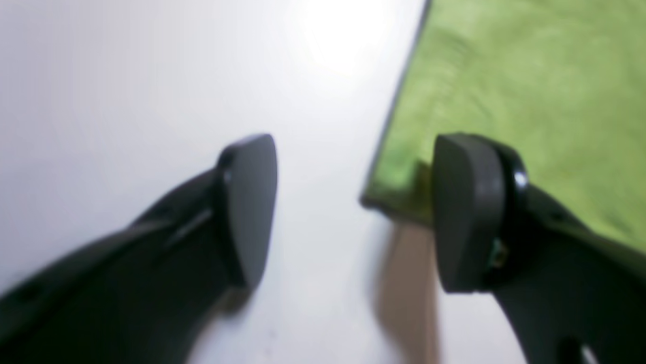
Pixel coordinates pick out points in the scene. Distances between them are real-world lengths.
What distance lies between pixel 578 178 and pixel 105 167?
0.560 feet

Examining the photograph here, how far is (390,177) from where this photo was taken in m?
0.128

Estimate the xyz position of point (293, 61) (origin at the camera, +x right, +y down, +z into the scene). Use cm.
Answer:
(-1.0, -4.2, 13.1)

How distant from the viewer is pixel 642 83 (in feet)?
0.473

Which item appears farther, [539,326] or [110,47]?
[110,47]

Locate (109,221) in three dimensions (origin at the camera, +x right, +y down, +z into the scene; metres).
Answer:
(-0.066, 0.013, 0.123)

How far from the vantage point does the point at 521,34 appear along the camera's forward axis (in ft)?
0.460

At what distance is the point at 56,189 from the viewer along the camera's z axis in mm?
123

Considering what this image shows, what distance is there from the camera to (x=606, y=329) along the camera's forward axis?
58 mm

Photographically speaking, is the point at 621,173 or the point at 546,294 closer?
the point at 546,294

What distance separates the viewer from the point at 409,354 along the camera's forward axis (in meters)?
0.125

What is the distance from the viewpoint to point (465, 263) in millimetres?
83

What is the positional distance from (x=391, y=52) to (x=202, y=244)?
0.305 feet

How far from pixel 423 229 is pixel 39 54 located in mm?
138

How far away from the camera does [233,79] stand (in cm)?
12.9

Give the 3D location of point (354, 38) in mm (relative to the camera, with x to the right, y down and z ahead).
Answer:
(12, -52, 133)

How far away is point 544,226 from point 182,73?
117 mm

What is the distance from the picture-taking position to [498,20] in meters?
0.138

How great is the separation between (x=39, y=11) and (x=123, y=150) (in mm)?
53

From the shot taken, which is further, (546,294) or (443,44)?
(443,44)
